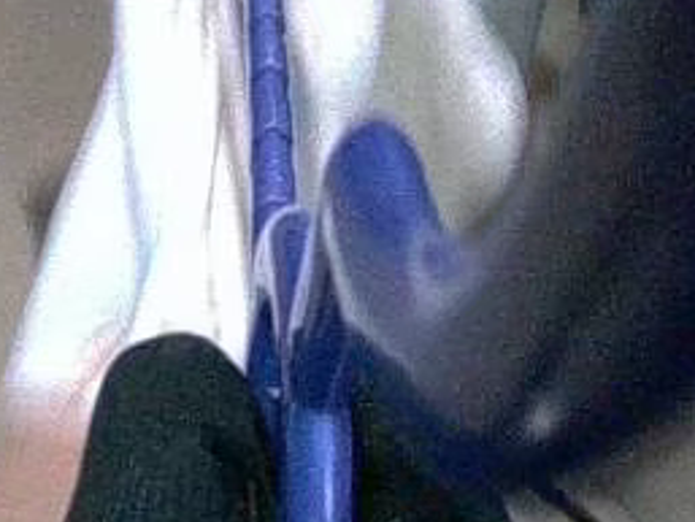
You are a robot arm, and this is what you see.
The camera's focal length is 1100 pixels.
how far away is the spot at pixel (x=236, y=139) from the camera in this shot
0.127 m
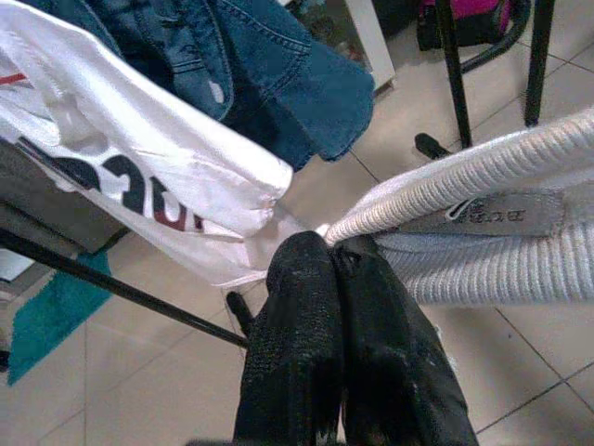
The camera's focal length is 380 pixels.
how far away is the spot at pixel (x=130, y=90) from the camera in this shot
0.328 m
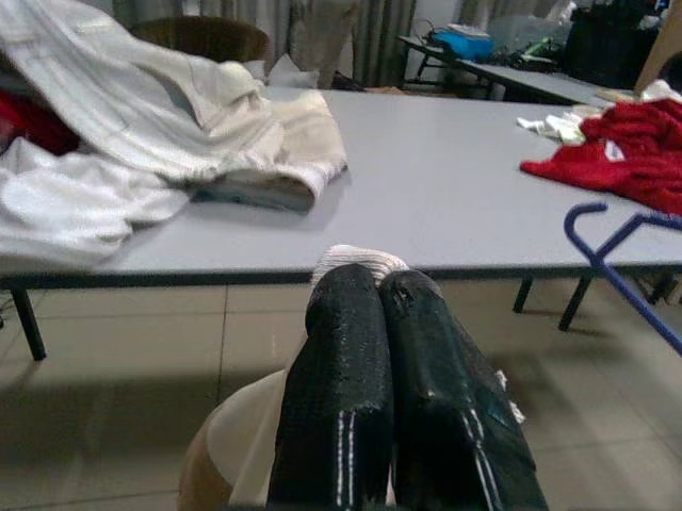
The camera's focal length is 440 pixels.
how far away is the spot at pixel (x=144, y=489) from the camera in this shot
0.819 m
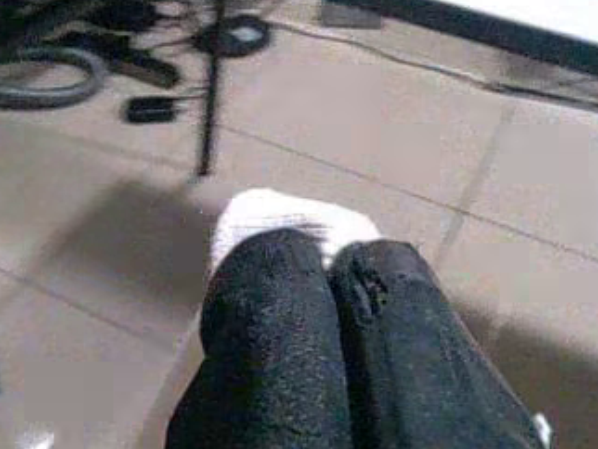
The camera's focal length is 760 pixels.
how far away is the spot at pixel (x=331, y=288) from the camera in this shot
0.086 m
